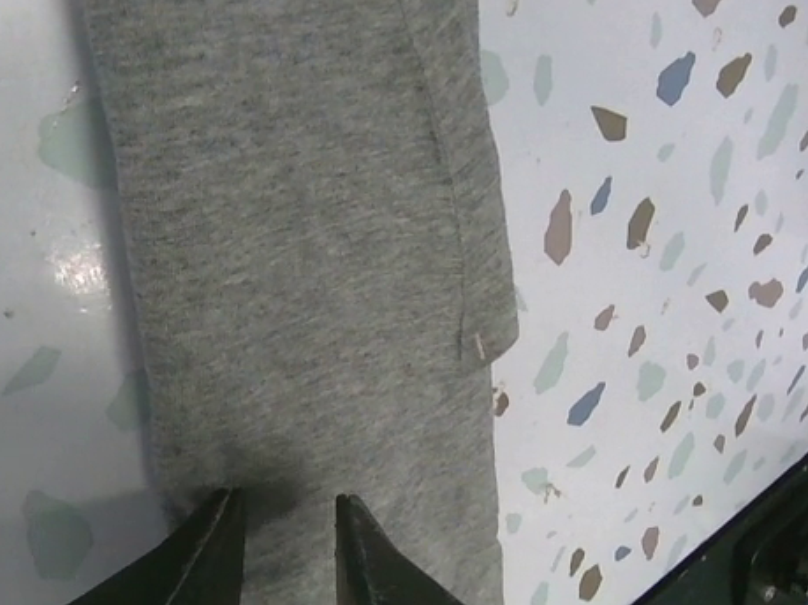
How far are you from the grey cloth at column 298, row 109? Measure from the fingertips.
1: 312 millimeters 2: 80 millimeters 3: 158 millimeters 4: 41 millimeters

2

